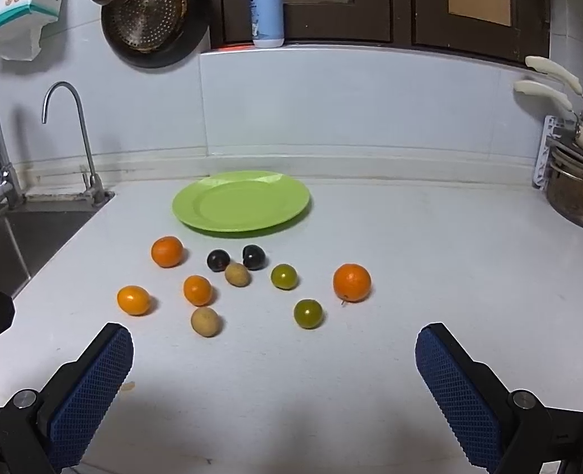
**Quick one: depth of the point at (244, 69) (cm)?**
56.4

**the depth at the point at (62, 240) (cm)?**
48.2

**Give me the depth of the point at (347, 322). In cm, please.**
33.3

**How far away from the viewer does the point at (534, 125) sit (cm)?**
57.5

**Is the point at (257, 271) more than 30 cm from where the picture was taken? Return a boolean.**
true

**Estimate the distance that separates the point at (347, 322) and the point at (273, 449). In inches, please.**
5.9

